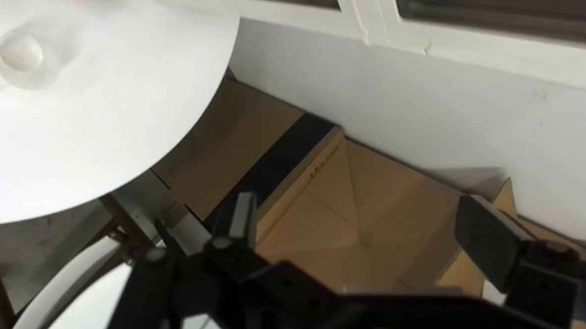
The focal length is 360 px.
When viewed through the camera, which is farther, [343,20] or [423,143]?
[423,143]

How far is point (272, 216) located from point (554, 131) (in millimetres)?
762

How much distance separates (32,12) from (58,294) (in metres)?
1.152

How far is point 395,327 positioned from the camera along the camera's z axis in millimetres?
79

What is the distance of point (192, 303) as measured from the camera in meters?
0.111

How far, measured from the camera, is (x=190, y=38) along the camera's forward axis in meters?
0.799

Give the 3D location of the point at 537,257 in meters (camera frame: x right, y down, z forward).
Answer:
(0.073, 0.028, 0.111)

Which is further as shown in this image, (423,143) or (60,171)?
(423,143)

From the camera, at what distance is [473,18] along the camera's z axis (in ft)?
0.845

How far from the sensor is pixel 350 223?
45.76 inches

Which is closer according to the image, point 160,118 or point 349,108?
point 160,118

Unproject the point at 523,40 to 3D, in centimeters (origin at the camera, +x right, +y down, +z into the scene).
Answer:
(15.1, -8.2, 24.3)

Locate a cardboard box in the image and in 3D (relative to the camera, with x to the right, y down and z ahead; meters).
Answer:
[394,186], at (0.330, 0.073, 1.190)

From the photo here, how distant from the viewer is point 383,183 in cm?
121.0

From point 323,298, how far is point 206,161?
1.353m

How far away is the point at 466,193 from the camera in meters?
1.099

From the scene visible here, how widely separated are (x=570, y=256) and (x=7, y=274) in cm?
226.8

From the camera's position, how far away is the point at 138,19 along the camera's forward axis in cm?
71.4
